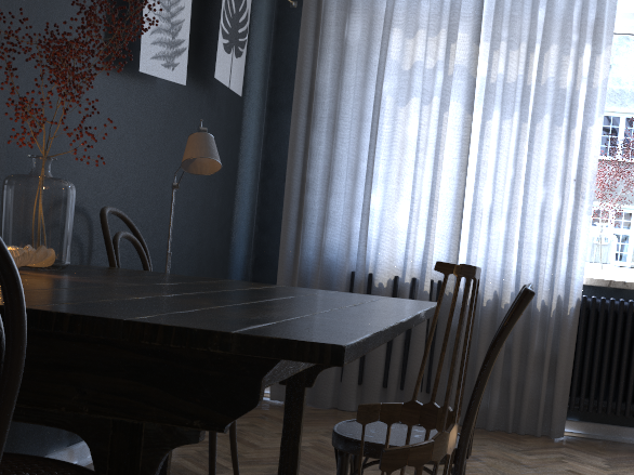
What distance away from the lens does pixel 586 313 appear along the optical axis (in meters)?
4.97

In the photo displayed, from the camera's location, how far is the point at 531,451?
4.40 m

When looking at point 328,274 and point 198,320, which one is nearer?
point 198,320

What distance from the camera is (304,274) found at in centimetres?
516

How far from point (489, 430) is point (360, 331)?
11.4 feet

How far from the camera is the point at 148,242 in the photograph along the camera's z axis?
3.89 m

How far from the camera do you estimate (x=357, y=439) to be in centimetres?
228

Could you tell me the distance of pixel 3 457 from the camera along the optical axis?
5.32 ft

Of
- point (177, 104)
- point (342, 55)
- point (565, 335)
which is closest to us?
point (177, 104)

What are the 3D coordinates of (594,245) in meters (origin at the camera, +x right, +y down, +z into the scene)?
(1.44, 0.04, 4.95)

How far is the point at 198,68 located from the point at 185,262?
0.85 meters

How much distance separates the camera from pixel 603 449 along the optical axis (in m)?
4.62

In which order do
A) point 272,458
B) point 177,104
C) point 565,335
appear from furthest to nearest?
point 565,335, point 177,104, point 272,458

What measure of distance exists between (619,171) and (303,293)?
3111mm

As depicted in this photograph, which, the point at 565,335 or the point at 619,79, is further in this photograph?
the point at 619,79

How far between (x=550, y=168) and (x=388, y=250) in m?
0.92

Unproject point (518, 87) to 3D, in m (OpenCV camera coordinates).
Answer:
(1.03, -0.76, 4.92)

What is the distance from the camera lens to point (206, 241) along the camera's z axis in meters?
4.58

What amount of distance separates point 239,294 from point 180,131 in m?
2.01

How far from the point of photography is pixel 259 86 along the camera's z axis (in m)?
5.21

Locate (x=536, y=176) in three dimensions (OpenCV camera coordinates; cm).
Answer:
(111, -31, 485)

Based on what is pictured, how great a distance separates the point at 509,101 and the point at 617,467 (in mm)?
1887

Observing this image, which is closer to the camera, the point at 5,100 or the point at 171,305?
the point at 171,305
